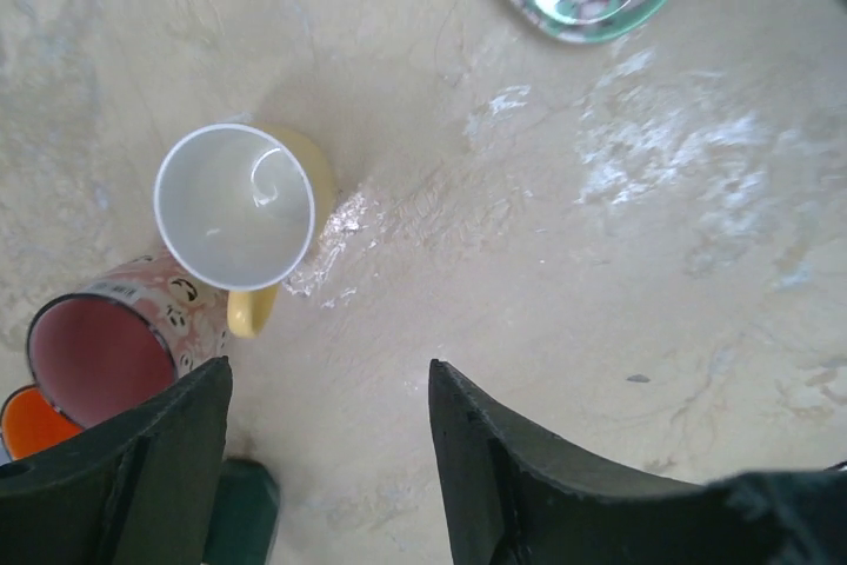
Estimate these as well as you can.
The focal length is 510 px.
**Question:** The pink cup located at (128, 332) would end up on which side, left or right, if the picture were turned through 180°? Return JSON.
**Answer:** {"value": "right"}

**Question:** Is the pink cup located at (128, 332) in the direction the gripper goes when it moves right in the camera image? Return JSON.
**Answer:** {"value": "no"}

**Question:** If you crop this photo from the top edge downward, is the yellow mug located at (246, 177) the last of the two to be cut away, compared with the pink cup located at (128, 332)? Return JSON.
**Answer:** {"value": "no"}

